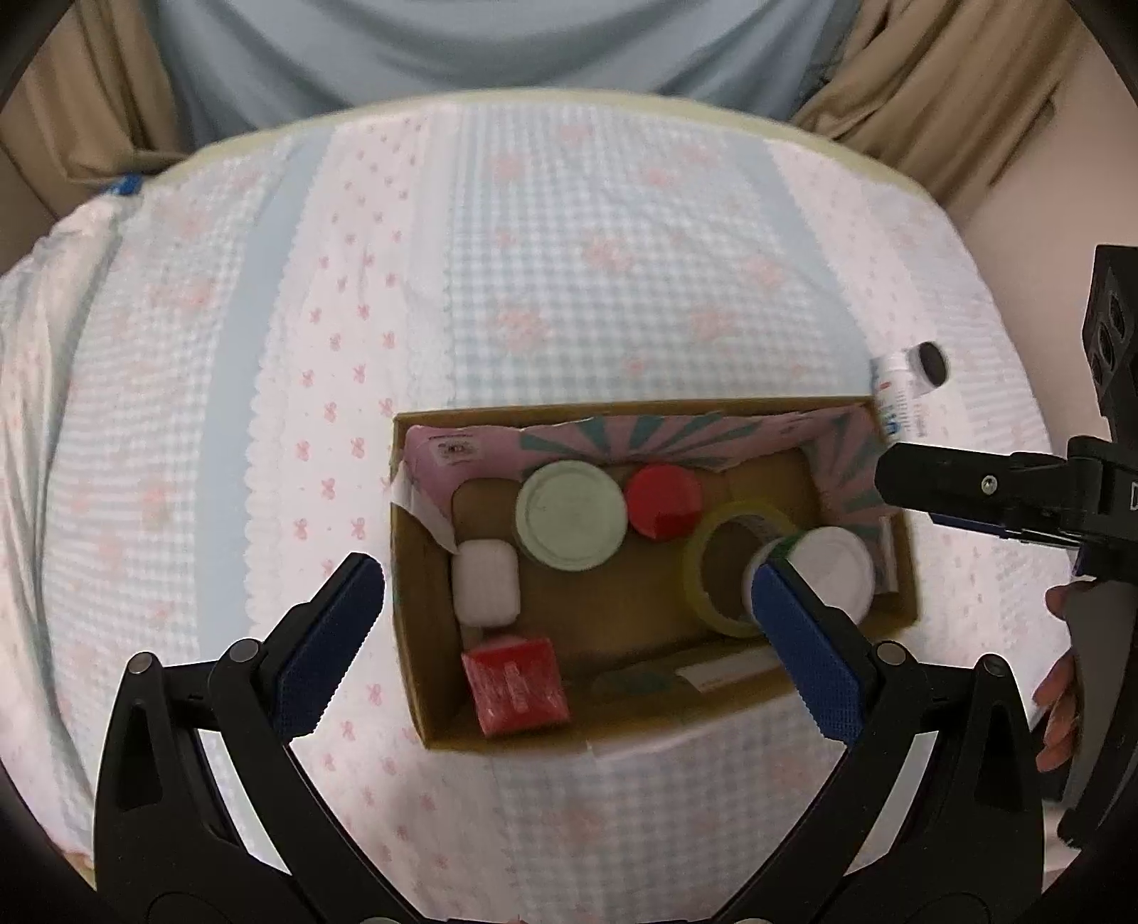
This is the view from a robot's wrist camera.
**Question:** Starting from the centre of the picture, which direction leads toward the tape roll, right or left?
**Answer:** right

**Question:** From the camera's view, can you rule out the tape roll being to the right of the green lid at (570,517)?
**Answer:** no

